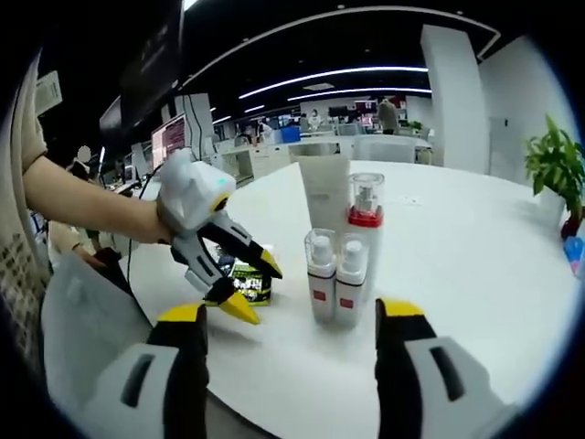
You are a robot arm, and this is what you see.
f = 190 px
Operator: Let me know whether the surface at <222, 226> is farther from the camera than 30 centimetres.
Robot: No.
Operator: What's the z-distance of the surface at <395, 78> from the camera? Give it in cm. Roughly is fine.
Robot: 365 centimetres.
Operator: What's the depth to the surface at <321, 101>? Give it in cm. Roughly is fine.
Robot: 476 centimetres.
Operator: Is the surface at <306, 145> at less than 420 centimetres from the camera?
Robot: Yes.
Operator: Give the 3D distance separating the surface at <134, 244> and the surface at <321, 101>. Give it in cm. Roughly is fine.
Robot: 569 centimetres.
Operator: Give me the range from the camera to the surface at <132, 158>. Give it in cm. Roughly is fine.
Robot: 109 centimetres.
